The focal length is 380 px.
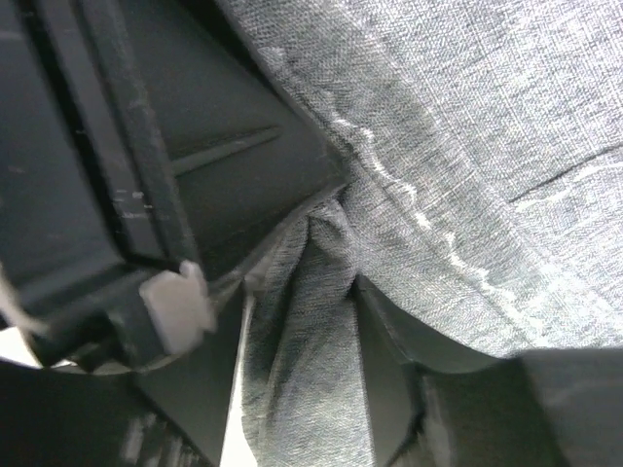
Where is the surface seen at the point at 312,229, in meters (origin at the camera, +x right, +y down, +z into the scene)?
(0.000, -0.002, 0.135)

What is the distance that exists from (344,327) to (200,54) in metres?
0.103

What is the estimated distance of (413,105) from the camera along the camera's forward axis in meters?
0.127

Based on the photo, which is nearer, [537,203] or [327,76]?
[327,76]

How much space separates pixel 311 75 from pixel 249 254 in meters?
0.068

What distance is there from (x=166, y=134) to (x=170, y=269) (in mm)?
29

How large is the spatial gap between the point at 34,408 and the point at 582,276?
182 millimetres

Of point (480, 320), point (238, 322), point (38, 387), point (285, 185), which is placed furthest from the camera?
point (480, 320)

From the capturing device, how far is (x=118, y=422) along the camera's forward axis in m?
0.056

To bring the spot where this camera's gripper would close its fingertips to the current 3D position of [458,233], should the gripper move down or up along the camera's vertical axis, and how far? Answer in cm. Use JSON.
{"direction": "up", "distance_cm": 2.1}

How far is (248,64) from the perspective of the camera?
0.287 ft

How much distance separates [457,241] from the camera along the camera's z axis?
0.143 meters

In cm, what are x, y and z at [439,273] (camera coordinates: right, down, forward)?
(4.9, 1.5, 15.0)

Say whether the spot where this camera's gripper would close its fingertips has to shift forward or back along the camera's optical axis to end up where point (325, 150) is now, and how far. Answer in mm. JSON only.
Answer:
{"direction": "back", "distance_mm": 32}

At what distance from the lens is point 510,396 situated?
0.037 m

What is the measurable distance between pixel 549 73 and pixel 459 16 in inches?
1.45

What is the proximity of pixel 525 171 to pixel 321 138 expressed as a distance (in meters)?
0.078

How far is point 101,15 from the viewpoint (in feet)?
0.155

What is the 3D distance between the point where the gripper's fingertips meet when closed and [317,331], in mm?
19

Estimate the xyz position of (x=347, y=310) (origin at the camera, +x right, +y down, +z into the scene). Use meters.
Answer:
(0.012, 0.028, 0.142)

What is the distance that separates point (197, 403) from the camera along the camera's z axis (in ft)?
0.290

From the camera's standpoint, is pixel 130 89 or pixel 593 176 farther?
pixel 593 176

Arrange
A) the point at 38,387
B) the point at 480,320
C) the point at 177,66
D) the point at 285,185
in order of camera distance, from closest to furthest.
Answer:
the point at 38,387, the point at 177,66, the point at 285,185, the point at 480,320

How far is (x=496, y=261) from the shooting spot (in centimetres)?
14.9

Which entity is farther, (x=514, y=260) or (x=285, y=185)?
(x=514, y=260)

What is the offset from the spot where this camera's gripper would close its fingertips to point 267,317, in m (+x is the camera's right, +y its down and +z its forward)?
(-0.011, 0.010, -0.010)

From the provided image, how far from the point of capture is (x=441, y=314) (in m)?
0.158
